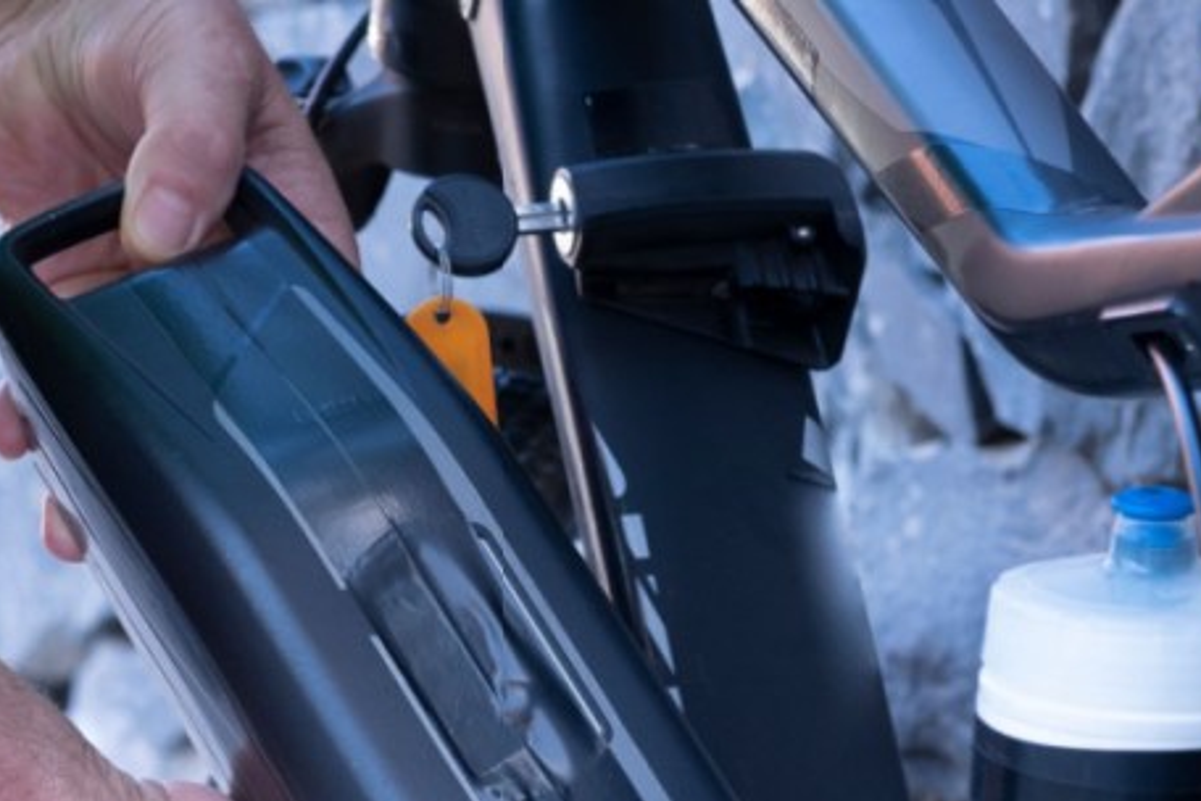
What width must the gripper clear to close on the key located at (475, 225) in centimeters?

~2.4 cm.

